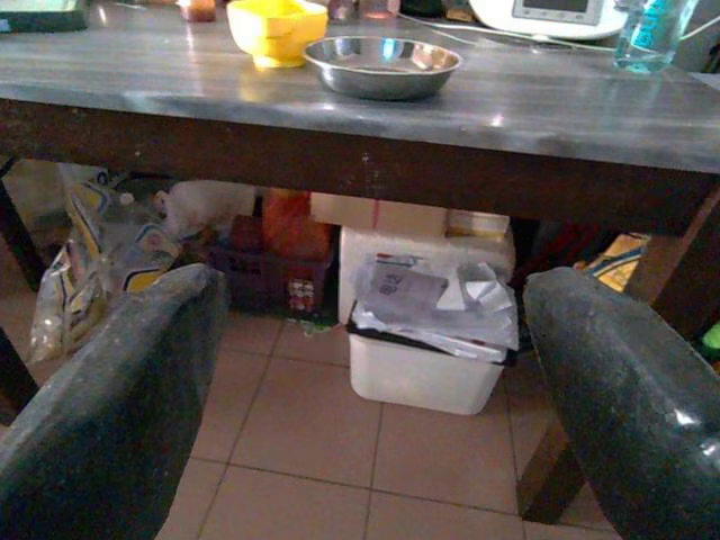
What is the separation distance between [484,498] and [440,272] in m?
0.434

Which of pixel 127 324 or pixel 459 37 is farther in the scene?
pixel 459 37

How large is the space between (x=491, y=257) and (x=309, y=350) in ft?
1.569

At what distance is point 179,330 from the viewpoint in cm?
7.2

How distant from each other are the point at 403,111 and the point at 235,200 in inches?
33.20

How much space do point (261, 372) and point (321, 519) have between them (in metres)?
0.349

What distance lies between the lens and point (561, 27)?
26.69 inches

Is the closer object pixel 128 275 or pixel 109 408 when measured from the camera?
pixel 109 408

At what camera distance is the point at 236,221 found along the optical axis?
108.5cm

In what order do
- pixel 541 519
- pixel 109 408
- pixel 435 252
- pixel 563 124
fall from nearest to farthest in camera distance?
pixel 109 408
pixel 563 124
pixel 541 519
pixel 435 252

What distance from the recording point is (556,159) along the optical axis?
41.3 cm

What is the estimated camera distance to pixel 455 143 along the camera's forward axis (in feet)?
1.304

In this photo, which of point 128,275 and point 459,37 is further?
point 128,275

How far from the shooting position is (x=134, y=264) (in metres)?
1.013

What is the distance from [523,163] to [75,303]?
1026 mm

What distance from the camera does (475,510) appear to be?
0.823 meters

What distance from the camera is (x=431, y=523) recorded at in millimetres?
806

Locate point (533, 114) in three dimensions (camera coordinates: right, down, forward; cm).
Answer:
(15.7, -13.6, 41.5)

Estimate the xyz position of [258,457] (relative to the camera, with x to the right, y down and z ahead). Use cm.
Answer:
(-20.5, 38.3, 88.8)

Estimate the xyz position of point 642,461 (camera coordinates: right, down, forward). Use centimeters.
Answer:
(3.9, 2.8, 6.3)

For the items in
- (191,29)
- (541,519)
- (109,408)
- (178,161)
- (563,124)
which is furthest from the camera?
(541,519)

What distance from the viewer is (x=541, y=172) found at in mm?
425

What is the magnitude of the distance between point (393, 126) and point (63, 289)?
3.268 feet
